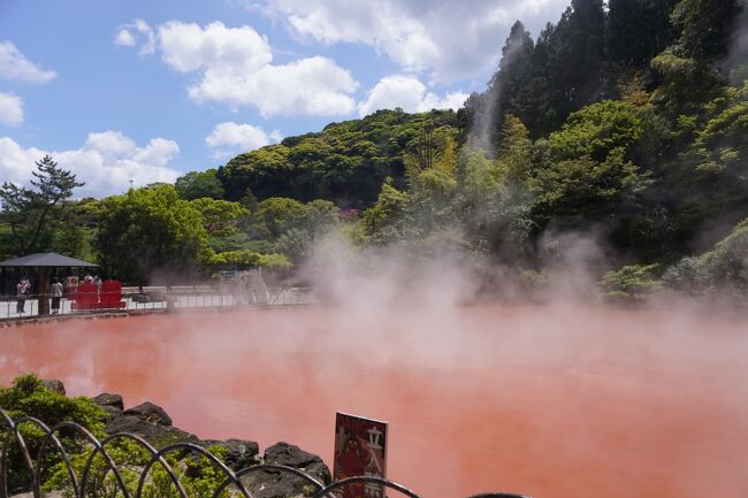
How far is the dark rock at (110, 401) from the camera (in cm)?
648.0
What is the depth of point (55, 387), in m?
6.445
